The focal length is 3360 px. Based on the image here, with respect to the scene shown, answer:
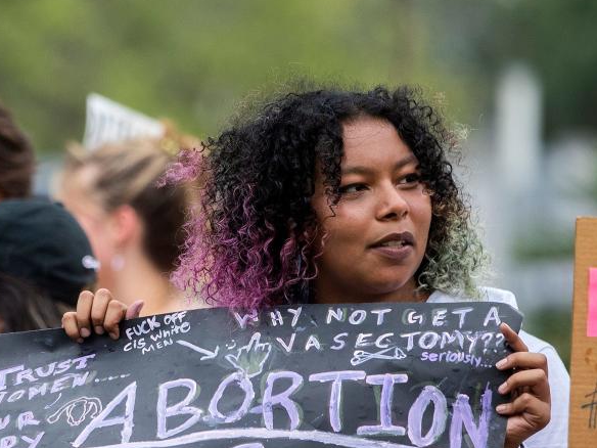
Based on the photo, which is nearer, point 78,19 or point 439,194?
point 439,194

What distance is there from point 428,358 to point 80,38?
1472 inches

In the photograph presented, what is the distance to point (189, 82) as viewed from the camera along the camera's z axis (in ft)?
171

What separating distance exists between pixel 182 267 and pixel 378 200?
2.46 ft

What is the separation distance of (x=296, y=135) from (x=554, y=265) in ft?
44.7

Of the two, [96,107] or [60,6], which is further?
[60,6]

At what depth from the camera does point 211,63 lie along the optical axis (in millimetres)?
50963

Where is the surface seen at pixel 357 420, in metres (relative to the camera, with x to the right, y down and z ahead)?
(0.10, 0.34, 5.79)

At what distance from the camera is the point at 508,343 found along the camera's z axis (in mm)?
5683

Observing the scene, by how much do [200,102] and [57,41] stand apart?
10.5 metres

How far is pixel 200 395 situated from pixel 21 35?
34.8 meters

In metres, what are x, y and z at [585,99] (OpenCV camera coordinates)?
(6.74, -2.92, 79.42)

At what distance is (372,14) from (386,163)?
182 feet

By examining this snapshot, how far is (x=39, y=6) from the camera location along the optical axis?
39615 millimetres

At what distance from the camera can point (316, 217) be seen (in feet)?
19.9

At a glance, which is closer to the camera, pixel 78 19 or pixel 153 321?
pixel 153 321

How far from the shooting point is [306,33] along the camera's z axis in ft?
170

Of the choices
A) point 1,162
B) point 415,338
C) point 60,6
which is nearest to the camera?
point 415,338

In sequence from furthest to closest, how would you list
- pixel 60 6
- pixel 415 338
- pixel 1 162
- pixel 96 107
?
pixel 60 6, pixel 96 107, pixel 1 162, pixel 415 338

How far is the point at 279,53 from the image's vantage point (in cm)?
5134

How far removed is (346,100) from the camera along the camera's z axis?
6.17 m

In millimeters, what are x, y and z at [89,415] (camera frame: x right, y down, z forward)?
(-390, 357, 6262)

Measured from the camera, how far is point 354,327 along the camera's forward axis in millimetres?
5940
